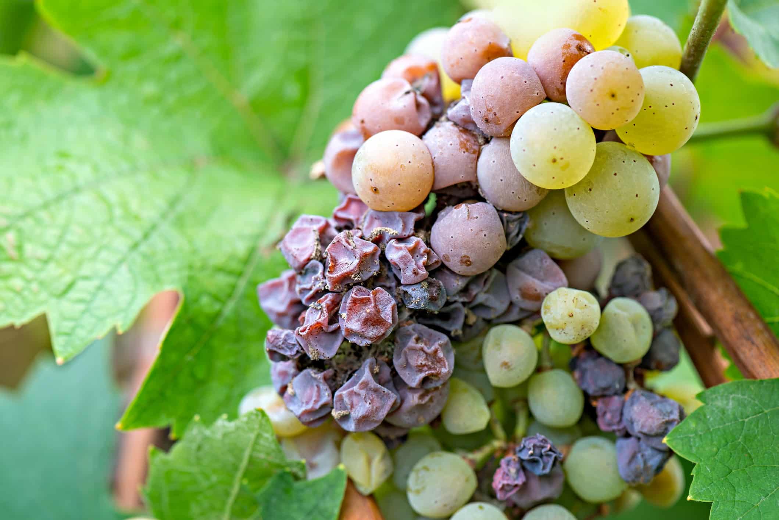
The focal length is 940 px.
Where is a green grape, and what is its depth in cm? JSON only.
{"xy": [614, 192], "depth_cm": 14.5}
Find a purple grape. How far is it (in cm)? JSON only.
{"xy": [503, 95], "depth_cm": 14.5}
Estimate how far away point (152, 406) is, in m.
0.185
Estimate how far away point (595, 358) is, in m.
0.161
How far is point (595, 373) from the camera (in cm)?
15.9
